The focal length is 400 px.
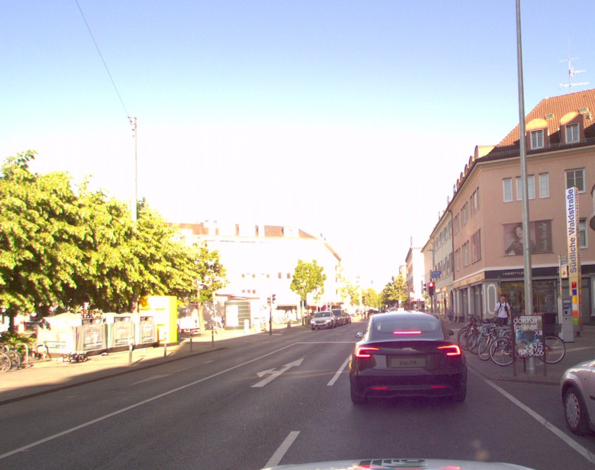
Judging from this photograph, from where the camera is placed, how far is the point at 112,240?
1859 cm

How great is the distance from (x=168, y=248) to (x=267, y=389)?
15524 mm

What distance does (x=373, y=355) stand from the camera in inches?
219

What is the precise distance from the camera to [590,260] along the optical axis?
71.4 feet

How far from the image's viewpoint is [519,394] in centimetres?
581

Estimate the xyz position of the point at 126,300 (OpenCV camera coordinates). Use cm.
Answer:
(-736, 303, 1999)

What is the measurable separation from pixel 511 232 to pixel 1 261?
2478 centimetres

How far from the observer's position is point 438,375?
17.2ft

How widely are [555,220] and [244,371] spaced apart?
72.7ft

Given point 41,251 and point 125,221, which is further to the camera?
point 125,221

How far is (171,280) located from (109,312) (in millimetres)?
3332

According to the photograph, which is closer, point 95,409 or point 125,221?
point 95,409

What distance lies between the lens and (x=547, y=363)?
842cm

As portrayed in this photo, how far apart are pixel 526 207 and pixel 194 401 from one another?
747cm

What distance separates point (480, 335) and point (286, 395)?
23.2 feet

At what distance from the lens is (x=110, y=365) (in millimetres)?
14212

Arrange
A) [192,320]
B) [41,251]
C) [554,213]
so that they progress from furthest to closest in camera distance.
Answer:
[192,320]
[554,213]
[41,251]

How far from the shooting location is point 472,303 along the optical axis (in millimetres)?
29585

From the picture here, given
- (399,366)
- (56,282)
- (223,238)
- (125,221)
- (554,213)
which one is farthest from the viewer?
(223,238)

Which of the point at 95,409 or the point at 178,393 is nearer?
the point at 95,409

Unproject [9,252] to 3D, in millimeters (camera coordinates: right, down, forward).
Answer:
(-8908, 757, 15390)

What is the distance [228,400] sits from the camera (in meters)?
7.01

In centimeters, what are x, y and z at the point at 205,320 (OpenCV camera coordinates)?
(-883, 868, 4285)
